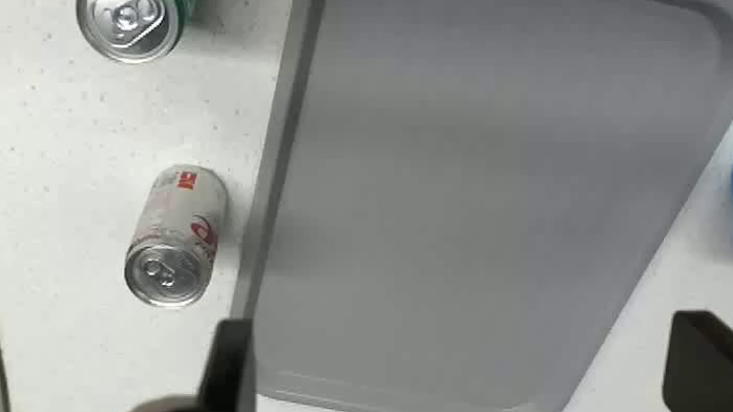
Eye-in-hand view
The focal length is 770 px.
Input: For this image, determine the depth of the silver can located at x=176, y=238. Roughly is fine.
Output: 19 inches, roughly.
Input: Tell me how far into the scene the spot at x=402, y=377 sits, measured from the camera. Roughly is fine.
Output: It's 26 inches away.
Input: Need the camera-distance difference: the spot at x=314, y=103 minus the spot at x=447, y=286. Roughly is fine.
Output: Roughly -3 inches.
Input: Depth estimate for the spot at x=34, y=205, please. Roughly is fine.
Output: Roughly 23 inches.
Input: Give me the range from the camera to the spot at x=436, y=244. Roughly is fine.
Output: Around 24 inches.
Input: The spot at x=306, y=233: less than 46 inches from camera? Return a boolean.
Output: true
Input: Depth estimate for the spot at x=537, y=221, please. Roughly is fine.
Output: Around 23 inches.
